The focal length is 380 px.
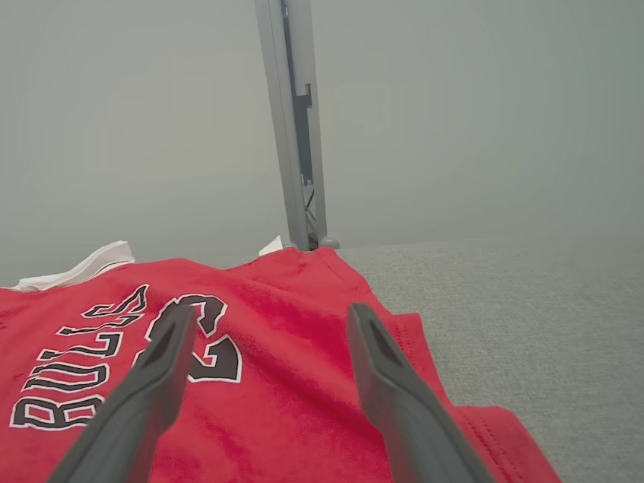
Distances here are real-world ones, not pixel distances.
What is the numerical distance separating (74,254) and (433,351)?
0.72m

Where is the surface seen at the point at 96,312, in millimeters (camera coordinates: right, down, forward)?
(-198, 62, 302)

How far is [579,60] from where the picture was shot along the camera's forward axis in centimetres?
58.4

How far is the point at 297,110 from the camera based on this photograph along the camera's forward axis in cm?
62.1

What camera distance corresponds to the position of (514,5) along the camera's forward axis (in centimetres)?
55.8

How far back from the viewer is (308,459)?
17.3cm

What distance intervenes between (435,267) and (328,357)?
164 millimetres

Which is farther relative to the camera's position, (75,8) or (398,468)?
(75,8)

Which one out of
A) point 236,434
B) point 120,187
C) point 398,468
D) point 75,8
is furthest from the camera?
point 120,187

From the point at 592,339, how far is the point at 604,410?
6.1 centimetres

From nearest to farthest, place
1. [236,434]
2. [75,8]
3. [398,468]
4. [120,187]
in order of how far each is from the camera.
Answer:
[398,468], [236,434], [75,8], [120,187]

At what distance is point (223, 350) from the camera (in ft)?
0.81

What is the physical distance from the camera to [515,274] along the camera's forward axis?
0.34 metres

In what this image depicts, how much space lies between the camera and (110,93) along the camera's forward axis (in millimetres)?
582

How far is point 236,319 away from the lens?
0.25 metres

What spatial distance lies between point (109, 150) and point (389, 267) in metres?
0.53

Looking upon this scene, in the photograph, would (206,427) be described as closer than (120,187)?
Yes

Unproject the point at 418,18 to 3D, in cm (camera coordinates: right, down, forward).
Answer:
(12.8, -30.3, 56.6)

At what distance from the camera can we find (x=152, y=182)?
641 millimetres

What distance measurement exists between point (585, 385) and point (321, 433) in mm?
153

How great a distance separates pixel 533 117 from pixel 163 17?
55.9 cm

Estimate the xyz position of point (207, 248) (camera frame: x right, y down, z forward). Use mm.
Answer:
(-218, 12, 698)
